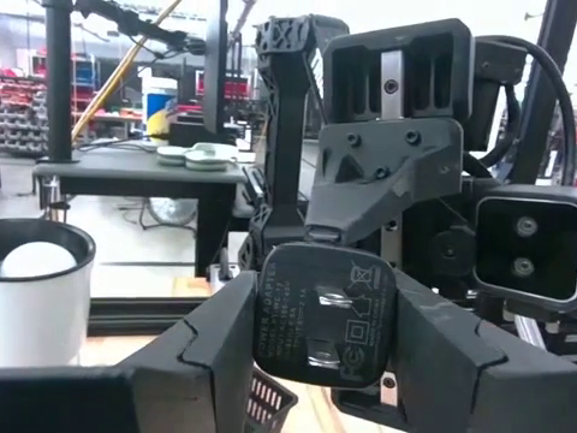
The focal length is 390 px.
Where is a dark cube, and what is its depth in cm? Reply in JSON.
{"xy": [327, 318], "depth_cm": 9.4}
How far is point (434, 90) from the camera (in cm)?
16.3
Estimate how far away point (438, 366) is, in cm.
7.4
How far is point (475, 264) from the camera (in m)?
0.18
